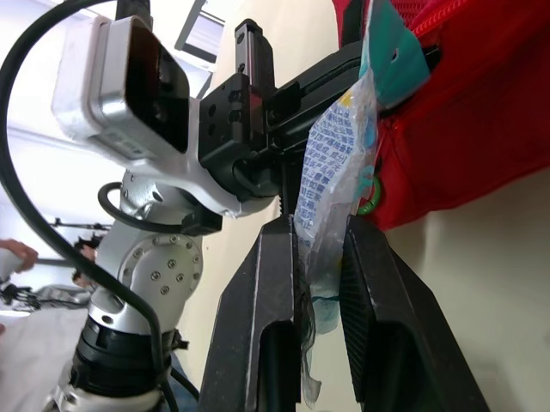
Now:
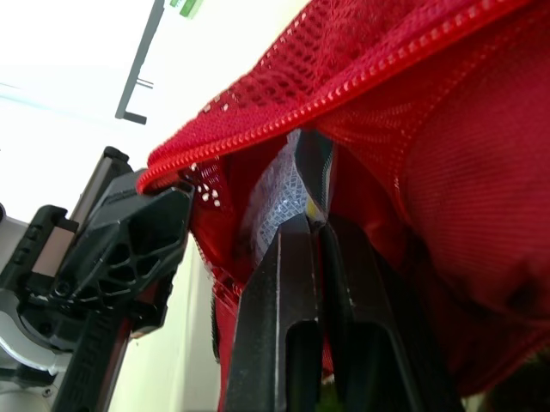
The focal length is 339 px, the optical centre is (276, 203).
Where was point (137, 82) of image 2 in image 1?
[201, 14]
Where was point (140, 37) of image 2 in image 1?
out of view
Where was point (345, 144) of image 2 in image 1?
moved
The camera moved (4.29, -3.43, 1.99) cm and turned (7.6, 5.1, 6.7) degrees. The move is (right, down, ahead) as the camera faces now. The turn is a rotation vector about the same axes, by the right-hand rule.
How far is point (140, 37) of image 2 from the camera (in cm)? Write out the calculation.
Match in image 1: out of view, so can't triangulate
Estimated depth ≈ 86.2 cm
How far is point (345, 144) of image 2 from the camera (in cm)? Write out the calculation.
Match in image 1: it moved, so can't triangulate
Estimated depth ≈ 8.0 cm
